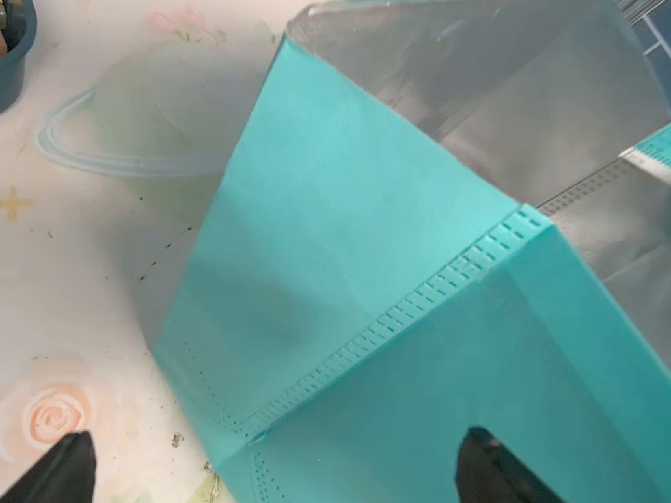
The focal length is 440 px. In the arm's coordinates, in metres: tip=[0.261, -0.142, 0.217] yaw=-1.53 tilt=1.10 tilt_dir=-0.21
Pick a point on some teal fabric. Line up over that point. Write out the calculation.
Teal fabric: pixel (390, 312)
Spot straight below the gripper: (118, 471)
Error right in the image: about 0.037 m
Error up in the image: about 0.032 m
Image right, in the arm's axes = (cos(yaw), sin(yaw)) = (cos(-1.53), sin(-1.53)) = (0.041, -0.999)
Image up, in the arm's axes = (-sin(yaw), cos(yaw)) = (0.999, 0.041)
Move = error right * image right + error up * image up = 0.037 * (0.041, -0.999) + 0.032 * (0.999, 0.041) = (0.033, -0.036) m
New position = tip + move = (0.261, -0.142) + (0.033, -0.036) = (0.294, -0.178) m
Distance to move = sqrt(0.033^2 + (-0.036)^2) = 0.049 m
Lined up already (within 0.02 m)? 0.049 >= 0.02, so no
